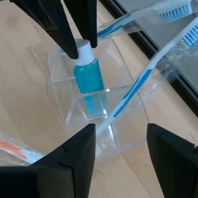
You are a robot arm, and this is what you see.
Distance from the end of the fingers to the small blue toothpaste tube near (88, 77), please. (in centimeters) 12 cm
